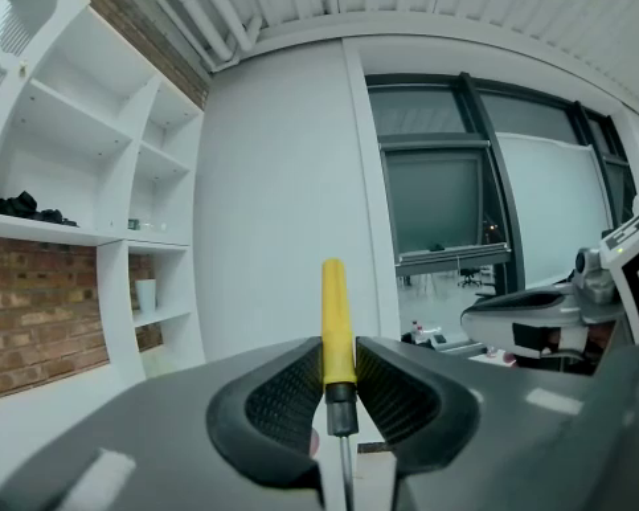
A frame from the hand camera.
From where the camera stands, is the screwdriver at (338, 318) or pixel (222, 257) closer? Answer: The screwdriver at (338, 318).
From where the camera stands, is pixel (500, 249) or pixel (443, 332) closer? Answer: Pixel (500, 249).
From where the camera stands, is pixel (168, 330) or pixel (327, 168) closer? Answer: Pixel (168, 330).
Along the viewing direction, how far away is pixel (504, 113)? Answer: Approximately 44.4 inches.
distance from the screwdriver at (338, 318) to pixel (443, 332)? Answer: Approximately 64.2 inches.
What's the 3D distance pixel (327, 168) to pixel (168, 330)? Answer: Approximately 42.5 inches.
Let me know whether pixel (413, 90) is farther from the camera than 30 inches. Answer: Yes.
